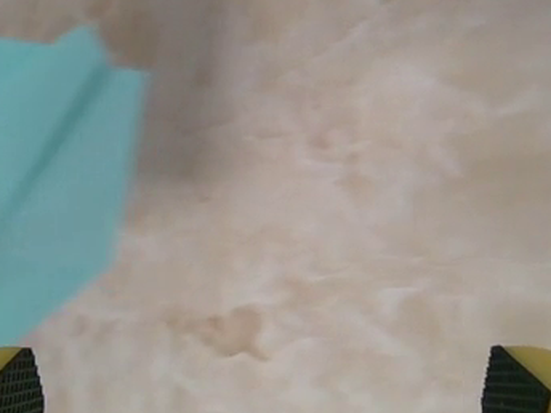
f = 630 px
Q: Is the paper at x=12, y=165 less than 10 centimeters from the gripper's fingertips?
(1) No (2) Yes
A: 1
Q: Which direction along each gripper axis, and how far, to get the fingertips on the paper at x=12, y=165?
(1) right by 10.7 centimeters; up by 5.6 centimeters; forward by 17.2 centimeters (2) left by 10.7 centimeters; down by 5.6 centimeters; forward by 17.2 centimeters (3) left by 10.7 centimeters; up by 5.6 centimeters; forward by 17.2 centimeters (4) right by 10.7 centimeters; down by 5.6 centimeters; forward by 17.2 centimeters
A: 2
